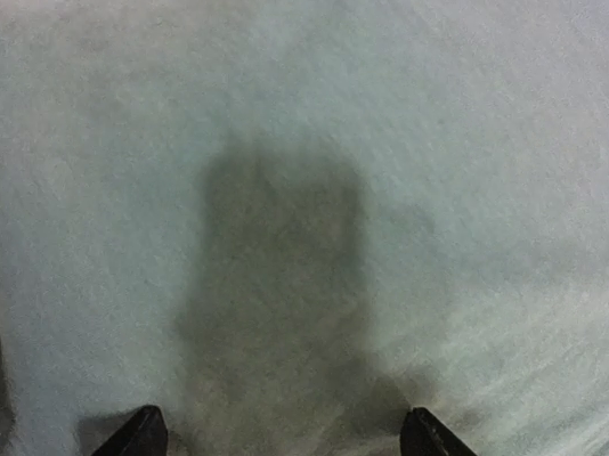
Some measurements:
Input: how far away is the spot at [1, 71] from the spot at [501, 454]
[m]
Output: 0.197 meters
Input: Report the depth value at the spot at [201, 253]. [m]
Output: 0.090 meters
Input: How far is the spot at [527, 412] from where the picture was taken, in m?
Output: 0.104 meters
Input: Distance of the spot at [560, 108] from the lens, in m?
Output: 0.097 meters
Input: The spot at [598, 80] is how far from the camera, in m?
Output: 0.098 meters
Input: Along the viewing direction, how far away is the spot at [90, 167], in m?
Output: 0.086 meters
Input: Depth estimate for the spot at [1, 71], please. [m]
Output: 0.081 meters
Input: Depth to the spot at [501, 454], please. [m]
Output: 0.105 meters
